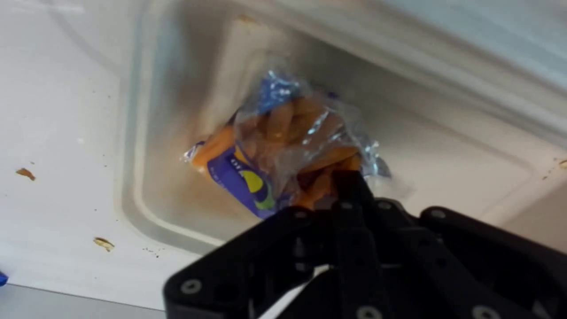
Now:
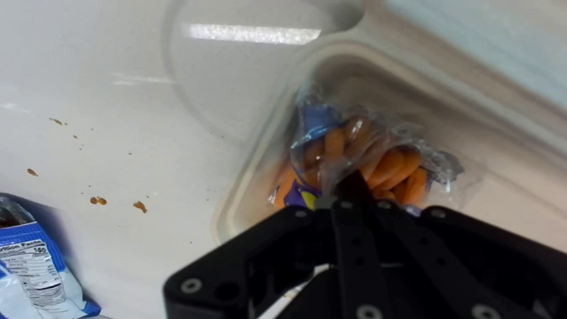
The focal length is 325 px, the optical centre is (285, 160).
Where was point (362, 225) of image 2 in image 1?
on the gripper
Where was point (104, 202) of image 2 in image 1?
out of view
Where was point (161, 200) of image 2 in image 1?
[50, 166]
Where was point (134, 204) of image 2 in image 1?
[18, 172]
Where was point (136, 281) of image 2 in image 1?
[41, 249]
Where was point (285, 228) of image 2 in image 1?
on the gripper
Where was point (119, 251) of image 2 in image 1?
[13, 220]
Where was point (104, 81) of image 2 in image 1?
out of view
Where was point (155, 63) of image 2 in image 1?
out of view
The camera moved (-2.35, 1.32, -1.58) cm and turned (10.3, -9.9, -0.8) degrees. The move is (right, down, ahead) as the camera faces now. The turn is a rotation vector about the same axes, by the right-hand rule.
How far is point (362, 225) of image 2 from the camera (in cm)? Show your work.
Same point in image 1: it moves with the camera, so can't triangulate
Estimated depth: about 10.7 cm
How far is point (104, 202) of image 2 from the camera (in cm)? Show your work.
Same point in image 1: out of view, so can't triangulate
Estimated depth: about 29.3 cm
